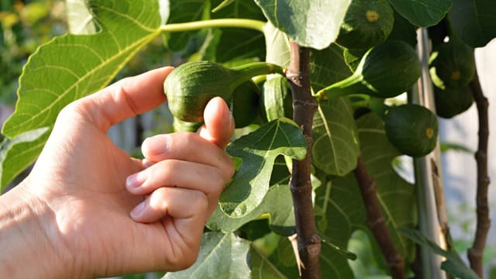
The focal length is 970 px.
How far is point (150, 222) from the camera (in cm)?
63.4
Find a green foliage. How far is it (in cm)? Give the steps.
Location: (259, 163)
Endpoints: (225, 212), (290, 120)
Span in pixels = √((290 − 225)² + (212 − 120)²) = 113 px
Actual span ≈ 6.7 cm
Distance from the camera = focal length × actual span / span in pixels = 970 × 6.7 / 113 = 57.5 cm
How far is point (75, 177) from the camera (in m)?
0.660
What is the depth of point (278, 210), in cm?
67.2
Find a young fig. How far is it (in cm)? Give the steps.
Location: (207, 84)
Endpoints: (168, 98), (278, 66)
Span in pixels = √((278 − 168)² + (98 − 66)²) = 115 px
Actual span ≈ 7.1 cm
Distance from the camera = focal length × actual span / span in pixels = 970 × 7.1 / 115 = 59.9 cm
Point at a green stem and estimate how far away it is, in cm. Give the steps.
Location: (214, 24)
Endpoints: (160, 27), (265, 22)
Span in pixels = √((265 − 160)² + (27 − 22)²) = 105 px
Actual span ≈ 7.8 cm
Distance from the camera = focal length × actual span / span in pixels = 970 × 7.8 / 105 = 72.1 cm
